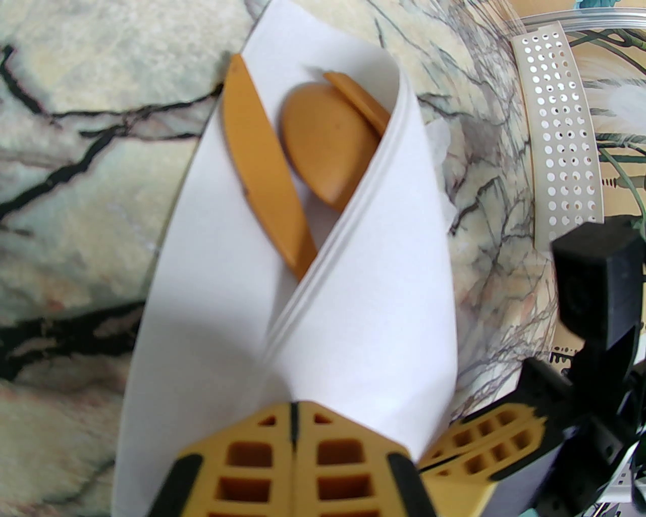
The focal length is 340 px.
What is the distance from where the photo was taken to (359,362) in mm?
99

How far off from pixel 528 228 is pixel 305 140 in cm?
27.8

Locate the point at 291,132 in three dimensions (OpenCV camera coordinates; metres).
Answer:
(0.000, -0.029, 0.081)

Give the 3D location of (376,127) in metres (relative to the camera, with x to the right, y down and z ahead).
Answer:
(0.023, -0.033, 0.087)

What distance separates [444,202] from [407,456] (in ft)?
0.388

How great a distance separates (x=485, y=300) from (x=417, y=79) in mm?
138

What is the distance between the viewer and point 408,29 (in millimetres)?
131

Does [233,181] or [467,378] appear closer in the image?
[233,181]

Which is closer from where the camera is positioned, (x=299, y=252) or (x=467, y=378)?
(x=299, y=252)

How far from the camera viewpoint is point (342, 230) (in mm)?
85

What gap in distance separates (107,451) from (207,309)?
0.155ft

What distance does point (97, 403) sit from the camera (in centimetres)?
6.2

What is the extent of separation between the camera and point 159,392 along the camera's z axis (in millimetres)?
70

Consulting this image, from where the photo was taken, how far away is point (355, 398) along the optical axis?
10.3 centimetres

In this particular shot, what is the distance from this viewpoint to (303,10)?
0.301ft

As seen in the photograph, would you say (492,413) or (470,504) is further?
(492,413)

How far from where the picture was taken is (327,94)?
0.277 feet
